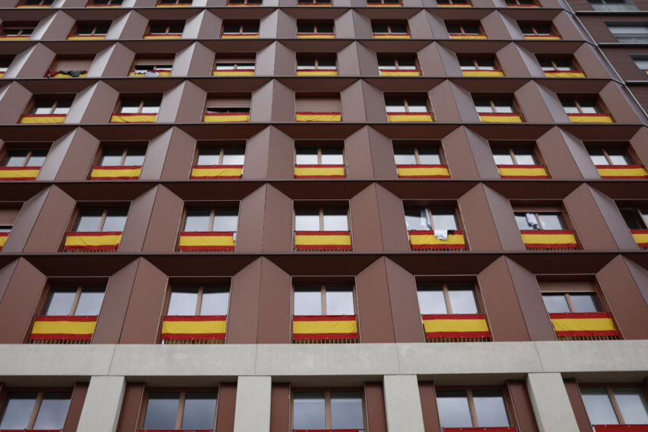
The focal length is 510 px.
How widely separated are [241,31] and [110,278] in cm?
1734

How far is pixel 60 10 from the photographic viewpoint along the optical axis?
28867 millimetres

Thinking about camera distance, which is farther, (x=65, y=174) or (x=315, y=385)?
(x=65, y=174)

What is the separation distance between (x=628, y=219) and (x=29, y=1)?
34612 millimetres

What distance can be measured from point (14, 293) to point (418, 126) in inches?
650

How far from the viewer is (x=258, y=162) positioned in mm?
20556

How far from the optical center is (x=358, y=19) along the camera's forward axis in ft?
93.8

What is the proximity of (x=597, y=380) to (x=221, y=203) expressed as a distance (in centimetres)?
1410

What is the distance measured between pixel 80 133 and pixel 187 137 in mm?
4570

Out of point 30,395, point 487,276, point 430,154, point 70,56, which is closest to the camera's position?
point 30,395

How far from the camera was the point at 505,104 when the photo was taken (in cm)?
2498

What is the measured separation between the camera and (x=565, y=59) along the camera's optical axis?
27617 millimetres

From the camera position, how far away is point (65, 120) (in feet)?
73.9

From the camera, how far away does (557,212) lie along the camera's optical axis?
20.4 meters

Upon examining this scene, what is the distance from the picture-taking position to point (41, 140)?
2188cm

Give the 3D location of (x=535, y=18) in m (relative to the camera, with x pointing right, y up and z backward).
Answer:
(12.04, 11.24, -29.66)

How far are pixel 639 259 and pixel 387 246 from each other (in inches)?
347

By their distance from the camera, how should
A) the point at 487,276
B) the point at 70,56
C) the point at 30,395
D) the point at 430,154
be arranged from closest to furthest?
1. the point at 30,395
2. the point at 487,276
3. the point at 430,154
4. the point at 70,56

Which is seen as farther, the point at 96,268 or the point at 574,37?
the point at 574,37

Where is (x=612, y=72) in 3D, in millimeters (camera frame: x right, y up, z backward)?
(14423, 7167, -26098)

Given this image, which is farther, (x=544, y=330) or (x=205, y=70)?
(x=205, y=70)

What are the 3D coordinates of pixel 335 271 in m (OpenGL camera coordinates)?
(0.40, -1.90, -17.60)

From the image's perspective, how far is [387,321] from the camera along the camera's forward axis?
16001 mm
